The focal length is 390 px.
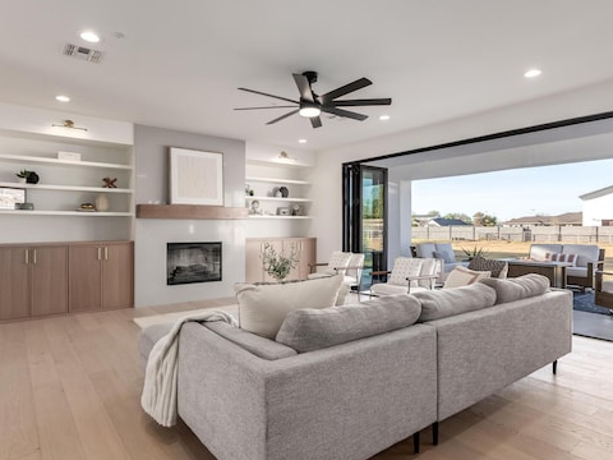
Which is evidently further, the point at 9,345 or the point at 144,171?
the point at 144,171

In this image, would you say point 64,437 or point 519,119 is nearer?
point 64,437

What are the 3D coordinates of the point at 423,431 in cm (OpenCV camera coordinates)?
(69, 119, 241)

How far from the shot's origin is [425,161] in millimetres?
7342

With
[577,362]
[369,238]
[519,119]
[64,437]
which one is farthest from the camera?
[369,238]

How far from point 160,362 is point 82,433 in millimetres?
597

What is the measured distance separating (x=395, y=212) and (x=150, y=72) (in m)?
6.75

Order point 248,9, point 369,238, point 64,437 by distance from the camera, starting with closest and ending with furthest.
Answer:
point 64,437, point 248,9, point 369,238

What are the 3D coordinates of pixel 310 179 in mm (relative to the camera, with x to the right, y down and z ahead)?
(82, -1046, 8010)

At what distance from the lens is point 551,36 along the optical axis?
121 inches

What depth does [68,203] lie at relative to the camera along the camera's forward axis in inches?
215

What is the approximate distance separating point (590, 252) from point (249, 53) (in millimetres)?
6295

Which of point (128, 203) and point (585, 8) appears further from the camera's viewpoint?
point (128, 203)

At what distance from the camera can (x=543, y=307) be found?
115 inches

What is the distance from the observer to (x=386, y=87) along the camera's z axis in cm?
416

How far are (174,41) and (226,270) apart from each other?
4078 mm

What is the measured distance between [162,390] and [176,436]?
28 centimetres

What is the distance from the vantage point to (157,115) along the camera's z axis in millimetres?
5087

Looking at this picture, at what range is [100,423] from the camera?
2317 millimetres

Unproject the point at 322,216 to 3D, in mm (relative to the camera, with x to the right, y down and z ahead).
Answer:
(302, -272, 7678)

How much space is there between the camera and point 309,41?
3077 mm

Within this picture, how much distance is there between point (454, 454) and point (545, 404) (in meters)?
1.00

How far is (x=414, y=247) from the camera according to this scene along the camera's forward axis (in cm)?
858
